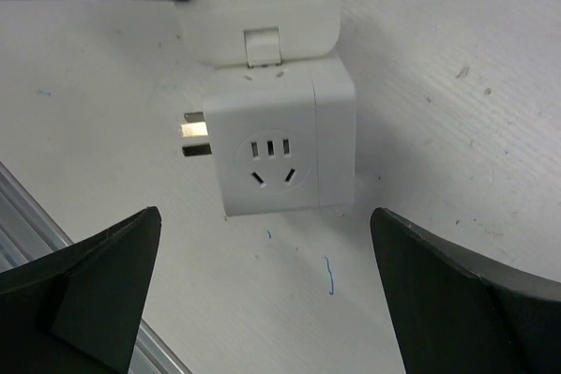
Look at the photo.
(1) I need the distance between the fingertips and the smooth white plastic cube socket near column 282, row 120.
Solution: 40 mm.
